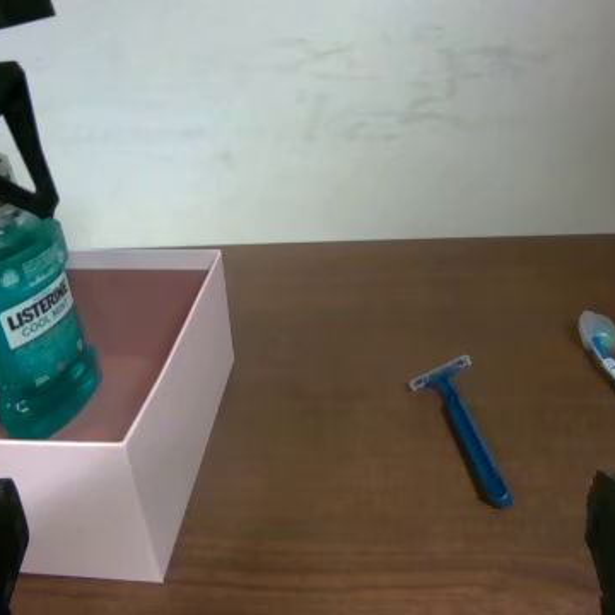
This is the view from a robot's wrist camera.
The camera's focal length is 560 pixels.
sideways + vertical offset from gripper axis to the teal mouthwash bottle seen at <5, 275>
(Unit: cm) Left: 15.7 cm and down: 4.0 cm
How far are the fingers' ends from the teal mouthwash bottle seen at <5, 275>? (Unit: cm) About 26.4 cm
